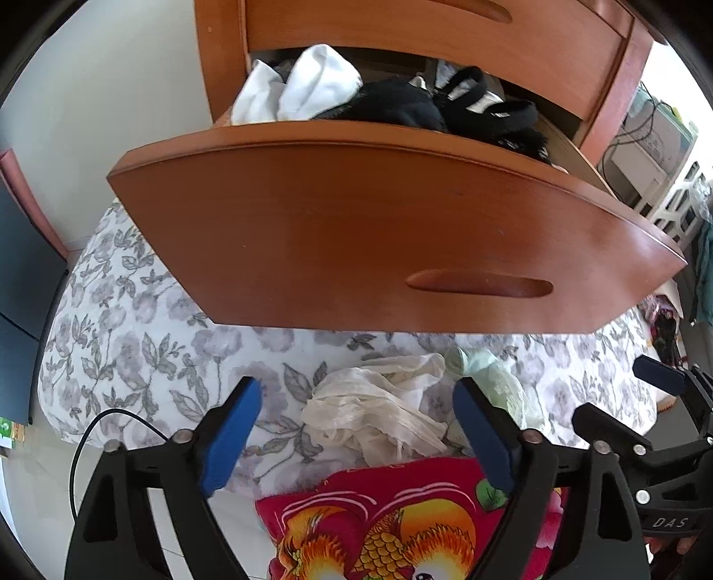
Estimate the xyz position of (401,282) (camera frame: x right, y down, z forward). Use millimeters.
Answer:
(24, -13, 144)

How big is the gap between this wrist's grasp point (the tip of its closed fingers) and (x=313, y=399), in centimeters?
14.5

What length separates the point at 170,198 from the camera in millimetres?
85

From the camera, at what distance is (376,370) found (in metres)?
0.283

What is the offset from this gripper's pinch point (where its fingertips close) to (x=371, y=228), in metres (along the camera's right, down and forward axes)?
(0.007, -0.066, -0.023)

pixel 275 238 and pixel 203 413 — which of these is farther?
pixel 203 413

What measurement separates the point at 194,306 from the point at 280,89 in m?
0.289

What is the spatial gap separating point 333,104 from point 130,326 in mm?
390

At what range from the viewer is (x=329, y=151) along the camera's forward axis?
7.6 centimetres

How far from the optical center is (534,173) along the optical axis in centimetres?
7.7

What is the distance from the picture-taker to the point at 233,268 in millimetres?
131

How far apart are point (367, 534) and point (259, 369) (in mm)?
224

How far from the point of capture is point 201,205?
3.58 inches

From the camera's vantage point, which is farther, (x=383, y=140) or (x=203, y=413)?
(x=203, y=413)

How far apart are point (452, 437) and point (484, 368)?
90 millimetres

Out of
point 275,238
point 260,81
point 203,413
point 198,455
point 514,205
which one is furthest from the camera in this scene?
point 203,413

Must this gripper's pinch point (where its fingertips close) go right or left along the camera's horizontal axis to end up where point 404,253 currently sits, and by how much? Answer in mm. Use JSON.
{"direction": "right", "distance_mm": 23}

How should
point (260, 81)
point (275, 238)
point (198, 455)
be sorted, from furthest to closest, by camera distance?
point (260, 81), point (275, 238), point (198, 455)

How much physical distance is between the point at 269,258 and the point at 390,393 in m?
0.189

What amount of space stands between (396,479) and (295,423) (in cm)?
14.3

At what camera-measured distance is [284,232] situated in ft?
0.357

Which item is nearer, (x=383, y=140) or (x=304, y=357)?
(x=383, y=140)

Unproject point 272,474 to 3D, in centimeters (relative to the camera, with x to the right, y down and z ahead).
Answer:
(-9.0, 18.0, 24.4)

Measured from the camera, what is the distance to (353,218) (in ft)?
0.336

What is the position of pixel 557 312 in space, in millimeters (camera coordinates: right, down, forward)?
(162, 5, 175)

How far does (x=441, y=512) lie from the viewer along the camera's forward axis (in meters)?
0.127

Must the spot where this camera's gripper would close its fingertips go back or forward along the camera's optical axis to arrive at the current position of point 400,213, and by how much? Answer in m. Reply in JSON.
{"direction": "back", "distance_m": 0.031}
